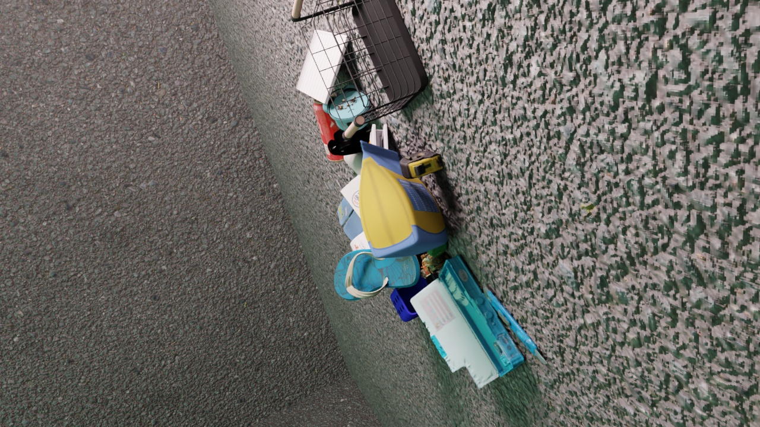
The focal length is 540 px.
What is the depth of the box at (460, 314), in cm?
104.9
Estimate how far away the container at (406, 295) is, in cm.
129.4
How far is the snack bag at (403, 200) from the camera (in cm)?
99.1
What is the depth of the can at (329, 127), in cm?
136.9
